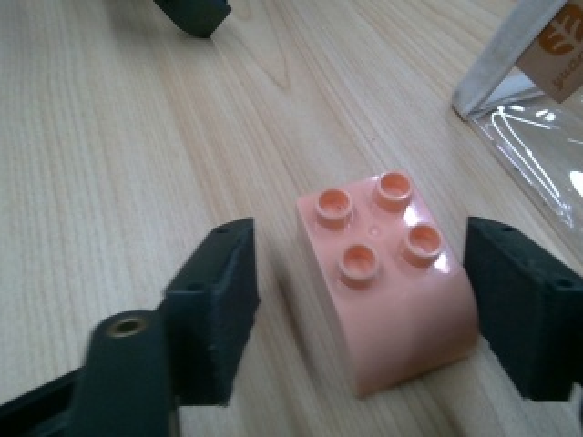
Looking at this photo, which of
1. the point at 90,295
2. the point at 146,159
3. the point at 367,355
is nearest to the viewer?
the point at 367,355

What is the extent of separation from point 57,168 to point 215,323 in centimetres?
9.8

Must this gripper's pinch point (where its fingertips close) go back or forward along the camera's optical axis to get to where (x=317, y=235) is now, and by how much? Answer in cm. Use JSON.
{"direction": "back", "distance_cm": 2.4}

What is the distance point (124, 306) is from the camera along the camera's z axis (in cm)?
10.8

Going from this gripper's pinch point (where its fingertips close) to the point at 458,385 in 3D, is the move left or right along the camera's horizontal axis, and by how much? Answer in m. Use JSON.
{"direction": "right", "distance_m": 0.021}

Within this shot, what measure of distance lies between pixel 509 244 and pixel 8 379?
0.117 meters

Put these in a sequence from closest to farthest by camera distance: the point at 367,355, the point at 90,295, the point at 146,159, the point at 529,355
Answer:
1. the point at 529,355
2. the point at 367,355
3. the point at 90,295
4. the point at 146,159

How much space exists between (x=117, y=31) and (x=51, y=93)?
40 millimetres

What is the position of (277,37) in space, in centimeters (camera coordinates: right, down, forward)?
(-0.5, -7.6, 16.7)

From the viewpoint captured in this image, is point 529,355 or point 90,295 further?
point 90,295

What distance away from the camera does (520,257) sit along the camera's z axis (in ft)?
0.223

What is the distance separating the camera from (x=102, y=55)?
0.164 metres

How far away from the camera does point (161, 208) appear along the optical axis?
12.4cm

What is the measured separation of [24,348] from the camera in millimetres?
104

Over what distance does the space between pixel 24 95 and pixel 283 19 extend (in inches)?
4.15

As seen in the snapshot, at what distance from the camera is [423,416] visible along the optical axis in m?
0.089

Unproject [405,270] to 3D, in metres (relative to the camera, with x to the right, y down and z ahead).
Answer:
(0.024, 0.011, 0.081)

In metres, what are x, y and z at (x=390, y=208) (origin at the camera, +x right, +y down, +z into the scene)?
(0.022, -0.002, 0.087)

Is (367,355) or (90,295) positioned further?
(90,295)

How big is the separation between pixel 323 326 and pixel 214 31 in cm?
13.2

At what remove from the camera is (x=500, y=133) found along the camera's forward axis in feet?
0.434

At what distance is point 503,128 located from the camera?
13.3 centimetres

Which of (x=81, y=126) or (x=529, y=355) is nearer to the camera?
(x=529, y=355)

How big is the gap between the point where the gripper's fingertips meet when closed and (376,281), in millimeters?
31

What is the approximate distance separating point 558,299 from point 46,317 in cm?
11.7

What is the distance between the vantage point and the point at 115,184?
129mm

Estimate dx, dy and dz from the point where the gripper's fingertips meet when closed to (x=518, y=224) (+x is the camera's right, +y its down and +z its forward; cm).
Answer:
(4.9, -0.7, 0.3)
